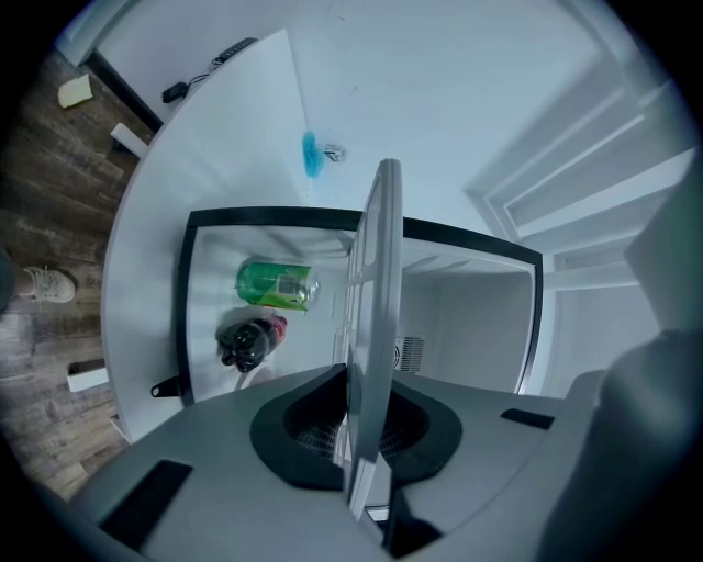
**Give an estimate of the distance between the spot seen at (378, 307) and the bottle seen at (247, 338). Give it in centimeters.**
18.8

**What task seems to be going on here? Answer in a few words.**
Handling a fridge's shelf or divider

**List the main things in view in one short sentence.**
There is an open fridge with two bottles inside, a white panel between the gripper's jaws, a blue fluffy item, a shoe and a wooden floor.

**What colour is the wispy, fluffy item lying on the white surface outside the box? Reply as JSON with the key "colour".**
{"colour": "blue"}

